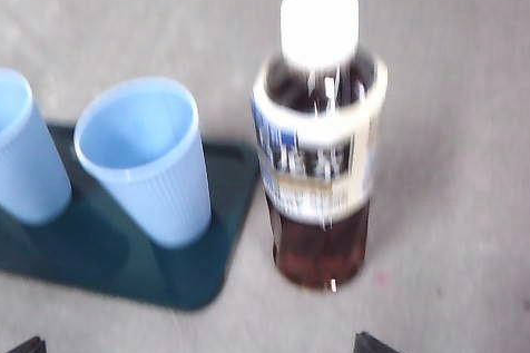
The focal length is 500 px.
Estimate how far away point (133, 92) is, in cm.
34.8
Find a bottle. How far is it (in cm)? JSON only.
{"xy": [317, 92], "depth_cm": 21.4}
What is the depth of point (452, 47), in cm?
44.6
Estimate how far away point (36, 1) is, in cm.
61.7
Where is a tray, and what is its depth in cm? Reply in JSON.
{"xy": [92, 248], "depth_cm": 40.9}
